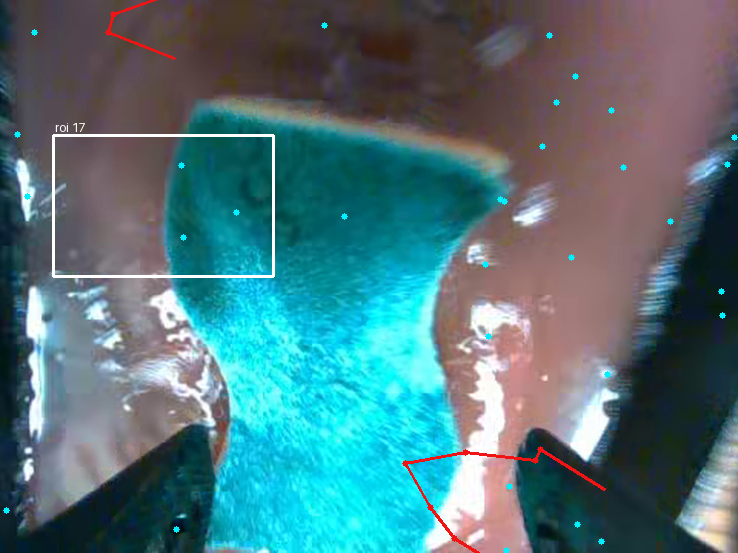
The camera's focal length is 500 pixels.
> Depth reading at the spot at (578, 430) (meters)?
0.156
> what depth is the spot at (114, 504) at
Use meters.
0.063
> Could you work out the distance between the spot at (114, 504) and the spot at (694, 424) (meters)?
0.136
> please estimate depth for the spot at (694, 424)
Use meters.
0.130
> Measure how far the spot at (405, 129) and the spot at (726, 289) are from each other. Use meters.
0.090
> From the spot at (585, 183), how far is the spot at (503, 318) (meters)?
0.042
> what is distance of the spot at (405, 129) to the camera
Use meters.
0.121
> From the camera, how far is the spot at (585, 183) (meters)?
0.129
